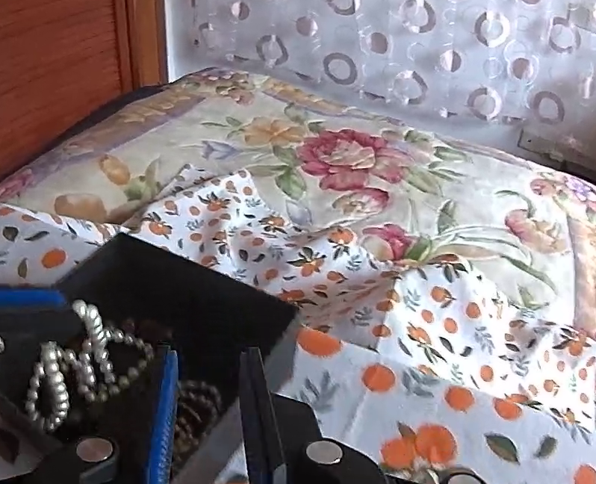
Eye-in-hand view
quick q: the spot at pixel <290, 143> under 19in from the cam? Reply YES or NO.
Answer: NO.
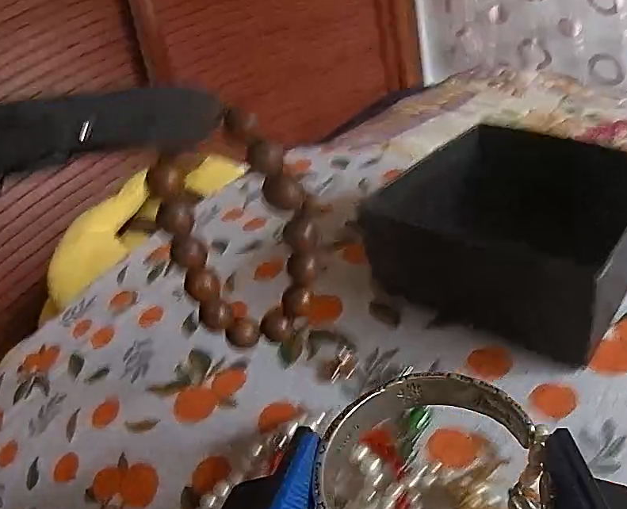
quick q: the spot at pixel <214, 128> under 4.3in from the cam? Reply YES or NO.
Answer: NO.
